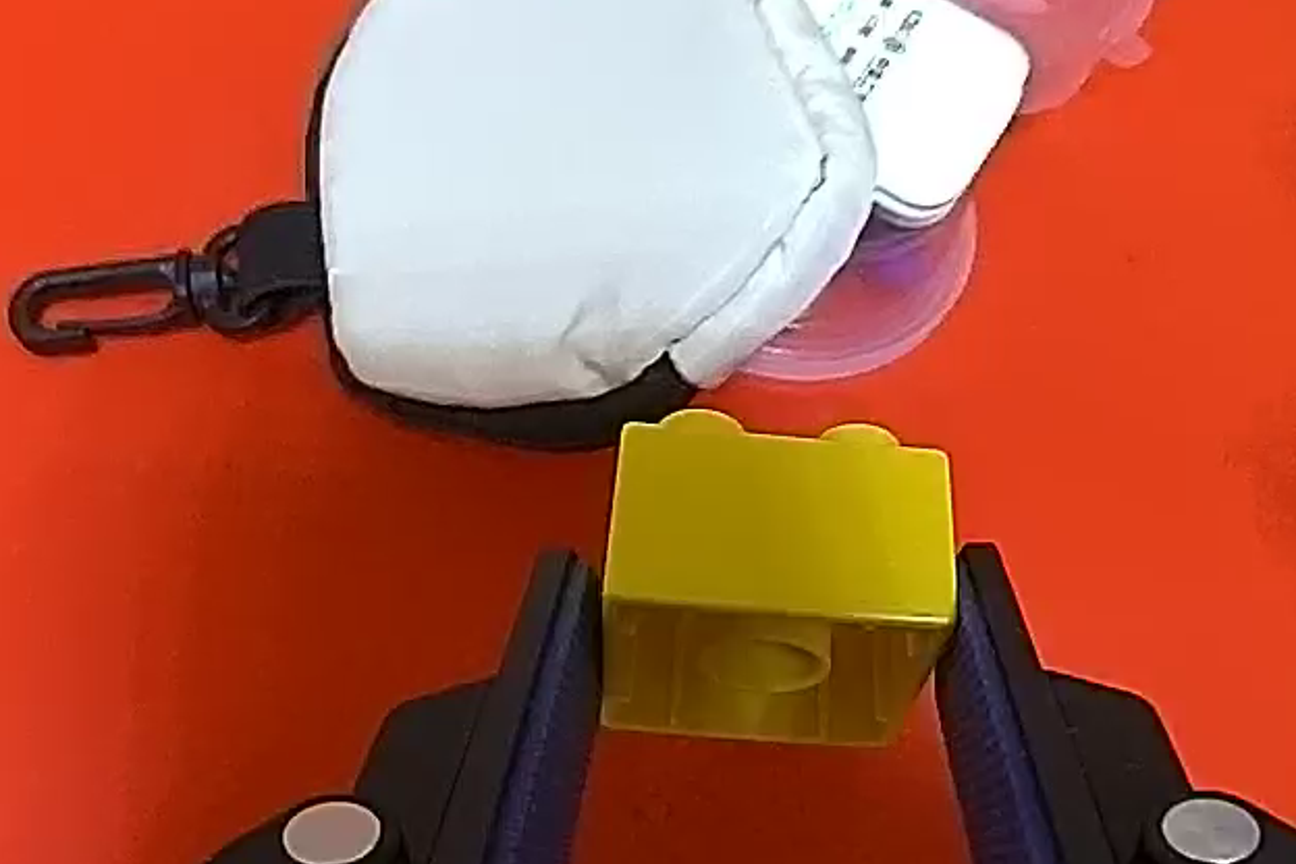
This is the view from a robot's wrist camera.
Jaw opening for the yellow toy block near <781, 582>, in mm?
about 31 millimeters

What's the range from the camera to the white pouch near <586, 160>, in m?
about 0.160 meters

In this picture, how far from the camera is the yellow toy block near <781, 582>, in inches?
about 4.4 inches

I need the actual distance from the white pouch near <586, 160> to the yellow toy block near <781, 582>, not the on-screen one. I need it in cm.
about 6.9 centimeters

